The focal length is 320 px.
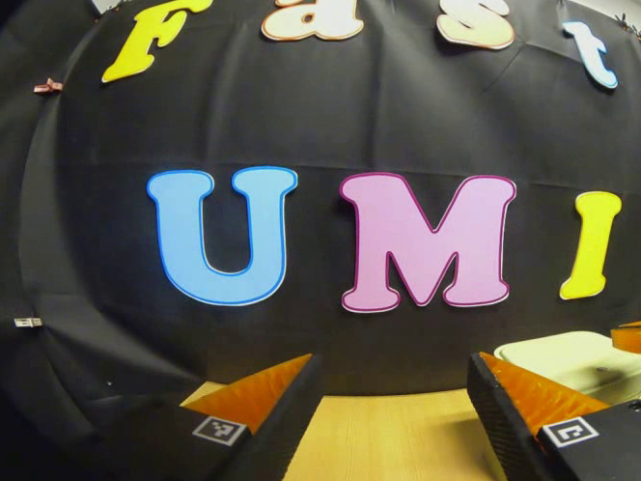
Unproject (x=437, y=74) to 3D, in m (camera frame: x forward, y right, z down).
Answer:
(0.531, 0.228, -0.398)

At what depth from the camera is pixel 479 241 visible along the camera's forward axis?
1.819ft

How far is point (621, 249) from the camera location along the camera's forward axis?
1.677 feet

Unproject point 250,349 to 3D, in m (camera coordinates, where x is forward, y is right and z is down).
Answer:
(0.646, -0.166, 0.272)

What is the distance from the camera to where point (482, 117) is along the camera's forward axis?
0.53 meters

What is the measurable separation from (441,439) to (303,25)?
3.462 ft

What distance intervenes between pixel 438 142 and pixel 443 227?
0.19m

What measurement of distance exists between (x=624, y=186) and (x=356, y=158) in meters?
0.69

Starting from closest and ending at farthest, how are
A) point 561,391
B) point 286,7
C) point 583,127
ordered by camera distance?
point 561,391
point 583,127
point 286,7

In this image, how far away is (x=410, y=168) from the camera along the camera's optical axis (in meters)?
0.56

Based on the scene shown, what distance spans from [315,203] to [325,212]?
0.03m

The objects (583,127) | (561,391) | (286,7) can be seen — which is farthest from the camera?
(286,7)

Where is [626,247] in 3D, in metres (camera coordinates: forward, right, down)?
(0.508, 0.773, 0.039)

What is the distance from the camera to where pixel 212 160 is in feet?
1.92

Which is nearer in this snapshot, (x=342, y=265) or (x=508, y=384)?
(x=508, y=384)

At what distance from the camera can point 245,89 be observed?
57.1cm

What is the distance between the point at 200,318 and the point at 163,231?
0.726 ft

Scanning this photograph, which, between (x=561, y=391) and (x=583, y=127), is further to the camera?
(x=583, y=127)

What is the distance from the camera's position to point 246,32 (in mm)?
562

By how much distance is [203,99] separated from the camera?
1.892 feet

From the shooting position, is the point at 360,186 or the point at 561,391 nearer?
the point at 561,391

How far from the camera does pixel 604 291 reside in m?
0.53

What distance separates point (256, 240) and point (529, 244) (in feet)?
1.83
